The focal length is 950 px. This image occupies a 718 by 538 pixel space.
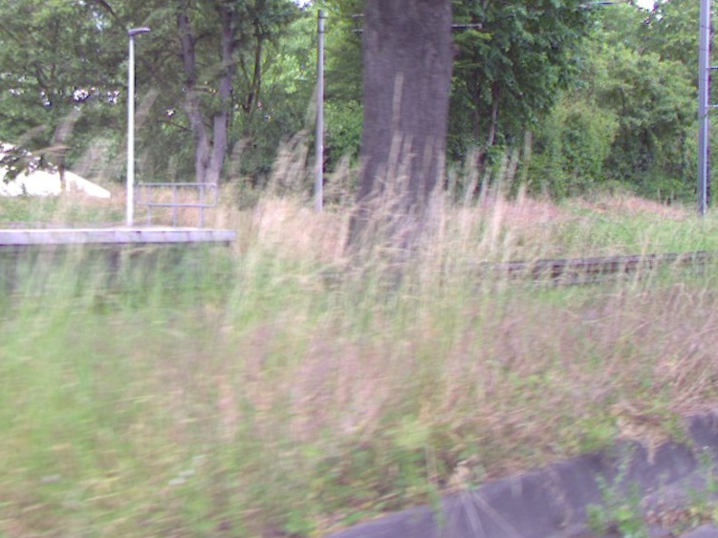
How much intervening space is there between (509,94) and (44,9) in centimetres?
1745

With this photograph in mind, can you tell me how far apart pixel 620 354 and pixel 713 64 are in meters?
53.7

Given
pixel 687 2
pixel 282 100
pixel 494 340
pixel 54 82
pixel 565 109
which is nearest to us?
pixel 494 340

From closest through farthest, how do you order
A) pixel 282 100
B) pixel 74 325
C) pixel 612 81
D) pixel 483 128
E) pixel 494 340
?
pixel 74 325 → pixel 494 340 → pixel 282 100 → pixel 483 128 → pixel 612 81

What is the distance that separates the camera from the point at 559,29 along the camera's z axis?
99.9 ft

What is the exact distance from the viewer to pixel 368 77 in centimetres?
701

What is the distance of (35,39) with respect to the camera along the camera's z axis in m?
21.9

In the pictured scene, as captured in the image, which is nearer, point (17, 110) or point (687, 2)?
point (17, 110)

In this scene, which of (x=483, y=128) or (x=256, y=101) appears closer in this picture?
(x=256, y=101)

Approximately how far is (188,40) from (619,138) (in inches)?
1046

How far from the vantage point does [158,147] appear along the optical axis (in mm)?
29110

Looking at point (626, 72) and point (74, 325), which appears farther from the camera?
point (626, 72)

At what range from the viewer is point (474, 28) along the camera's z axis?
28103 millimetres

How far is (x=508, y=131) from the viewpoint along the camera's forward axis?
34.2m

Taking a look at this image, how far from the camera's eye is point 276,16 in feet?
74.6

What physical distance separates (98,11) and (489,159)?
48.4 feet

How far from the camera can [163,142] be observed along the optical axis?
1186 inches

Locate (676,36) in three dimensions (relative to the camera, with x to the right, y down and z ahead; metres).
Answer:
(16.52, -12.11, 55.32)

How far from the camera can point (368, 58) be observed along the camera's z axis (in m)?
6.99

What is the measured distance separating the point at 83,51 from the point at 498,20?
12.7m

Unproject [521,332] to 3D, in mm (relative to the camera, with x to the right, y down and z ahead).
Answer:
(836, 319, 5479)

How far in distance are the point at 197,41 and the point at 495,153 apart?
11.2 m

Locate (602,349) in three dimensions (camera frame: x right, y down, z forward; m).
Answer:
(1.31, 0.42, 5.81)
